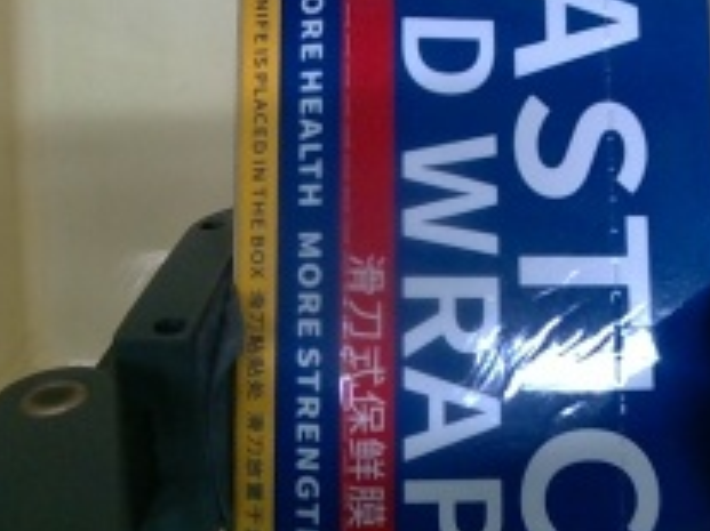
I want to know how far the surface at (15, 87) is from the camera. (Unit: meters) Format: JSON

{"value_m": 0.232}

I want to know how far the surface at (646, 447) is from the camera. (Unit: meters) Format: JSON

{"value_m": 0.080}

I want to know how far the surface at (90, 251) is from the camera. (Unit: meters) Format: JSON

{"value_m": 0.254}

